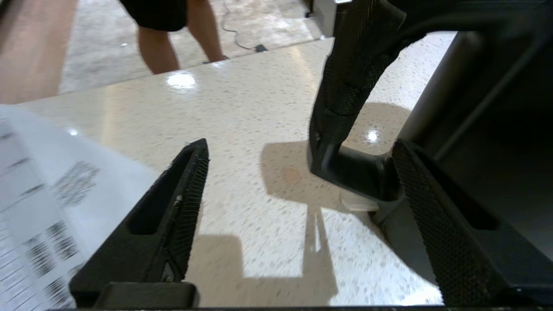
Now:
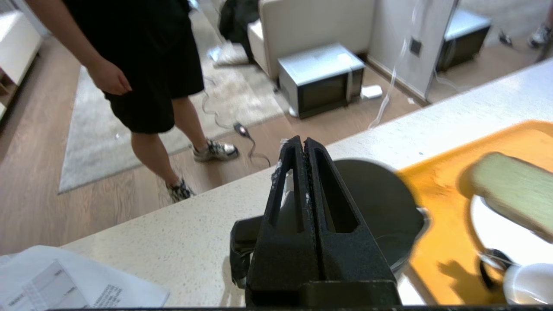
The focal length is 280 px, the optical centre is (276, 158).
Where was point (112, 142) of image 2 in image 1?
[119, 51]
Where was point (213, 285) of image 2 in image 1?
[245, 181]
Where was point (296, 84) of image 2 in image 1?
[337, 1]
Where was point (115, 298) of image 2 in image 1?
[87, 180]
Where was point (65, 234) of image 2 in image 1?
hidden
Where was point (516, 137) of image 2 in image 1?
out of view
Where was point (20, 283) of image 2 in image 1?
out of view
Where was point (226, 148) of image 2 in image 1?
hidden
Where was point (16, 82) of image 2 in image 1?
out of view
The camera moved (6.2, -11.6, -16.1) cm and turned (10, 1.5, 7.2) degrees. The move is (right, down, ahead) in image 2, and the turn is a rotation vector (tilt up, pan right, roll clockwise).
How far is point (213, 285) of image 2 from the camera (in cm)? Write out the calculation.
Same point in image 1: (245, 181)
Lens distortion: small
With the camera's turn undone = (245, 181) rotated by (-10, -1.5, -7.2) degrees = (243, 236)
Disparity in y = 236 − 285 = -49 px
Pixels from centre = 236 − 158 = 78 px
Depth = (focal length × move down − pixels from centre × move ahead) / disparity = (280 × (-11.6) − 78 × (-16.1)) / (-49) = (-3248 − (-1255.8)) / (-49) = -1992.2 / (-49) = 40.7 cm
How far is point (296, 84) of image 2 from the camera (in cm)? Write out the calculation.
Same point in image 1: (337, 1)
Lens distortion: small
With the camera's turn undone = (337, 1) rotated by (-10, -1.5, -7.2) degrees = (309, 55)
Disparity in y = 55 − 84 = -29 px
Pixels from centre = 55 − 158 = -103 px
Depth = (focal length × move down − pixels from centre × move ahead) / disparity = (280 × (-11.6) − (-103) × (-16.1)) / (-29) = (-3248 − 1658.3) / (-29) = -4906.3 / (-29) = 169.2 cm
